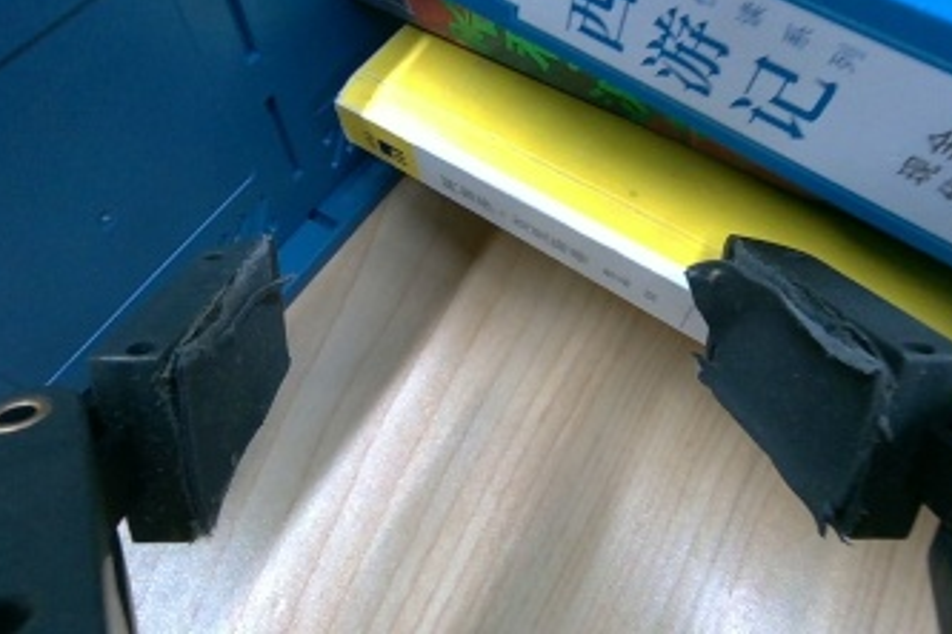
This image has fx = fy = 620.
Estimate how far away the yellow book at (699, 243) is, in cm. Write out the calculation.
True span ≈ 2.8 cm
Edges: (665, 321), (733, 170)
Span in pixels = √((733 − 665)² + (321 − 170)²) = 166 px
Depth = focal length × true span / span in pixels = 620 × 2.8 / 166 = 10.5 cm
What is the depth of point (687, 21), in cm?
8.8
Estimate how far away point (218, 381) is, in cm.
7.7
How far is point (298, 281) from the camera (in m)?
0.158
